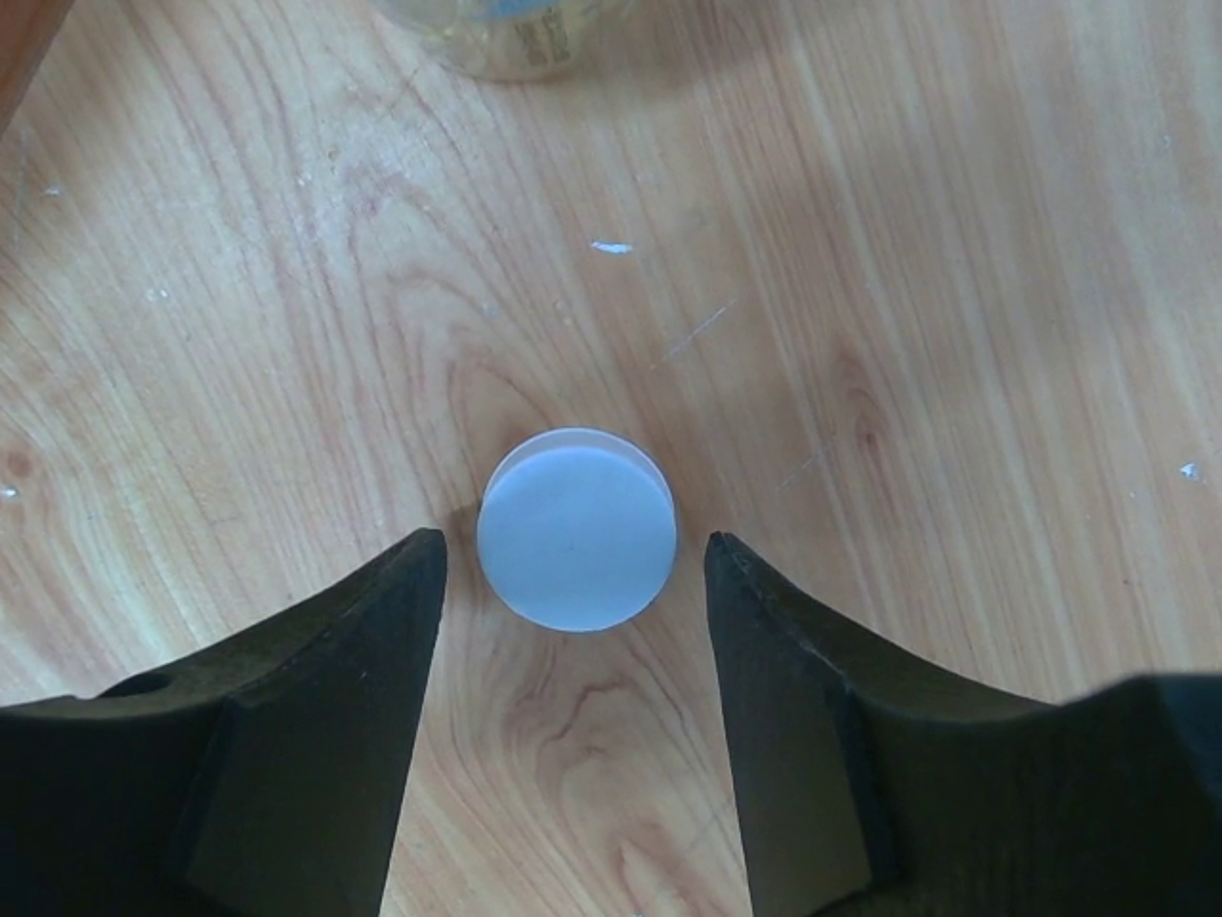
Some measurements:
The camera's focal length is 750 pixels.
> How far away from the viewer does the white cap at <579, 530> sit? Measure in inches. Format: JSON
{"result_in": 5.4}
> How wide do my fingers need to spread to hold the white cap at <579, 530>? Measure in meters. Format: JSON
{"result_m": 0.037}
